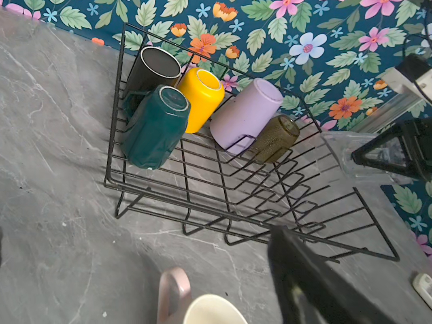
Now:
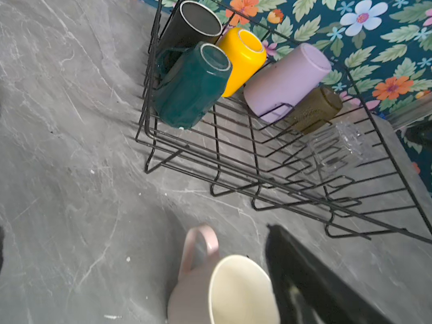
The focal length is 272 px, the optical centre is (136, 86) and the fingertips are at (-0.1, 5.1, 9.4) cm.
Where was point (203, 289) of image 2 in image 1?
out of view
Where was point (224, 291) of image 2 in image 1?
out of view
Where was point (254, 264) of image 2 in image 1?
[226, 302]
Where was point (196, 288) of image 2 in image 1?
out of view
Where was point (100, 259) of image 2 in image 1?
[74, 319]
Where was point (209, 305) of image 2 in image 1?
out of view
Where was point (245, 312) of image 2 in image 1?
out of view
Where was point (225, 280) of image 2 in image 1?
[198, 320]
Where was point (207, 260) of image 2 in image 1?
[181, 304]
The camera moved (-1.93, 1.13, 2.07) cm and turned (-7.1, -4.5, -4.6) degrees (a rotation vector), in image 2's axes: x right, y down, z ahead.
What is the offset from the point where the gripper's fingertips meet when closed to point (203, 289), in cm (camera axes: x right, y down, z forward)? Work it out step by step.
Same point in image 1: out of view, so can't triangulate
Estimated depth ~ 23.7 cm
Right of the camera ~ 5.9 cm
Down from the camera ~ 16.6 cm
Offset = (right, down, depth) - fingertips = (5.9, 16.6, 23.7) - (-0.1, 5.1, 9.4) = (6.0, 11.5, 14.3) cm
Between the fingers? no
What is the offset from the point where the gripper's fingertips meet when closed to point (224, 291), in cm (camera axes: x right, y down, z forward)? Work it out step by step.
Same point in image 1: out of view, so can't triangulate
Estimated depth ~ 29.0 cm
Right of the camera ~ 9.6 cm
Down from the camera ~ 20.5 cm
Offset = (right, down, depth) - fingertips = (9.6, 20.5, 29.0) - (-0.1, 5.1, 9.4) = (9.7, 15.4, 19.6) cm
Between the fingers? no
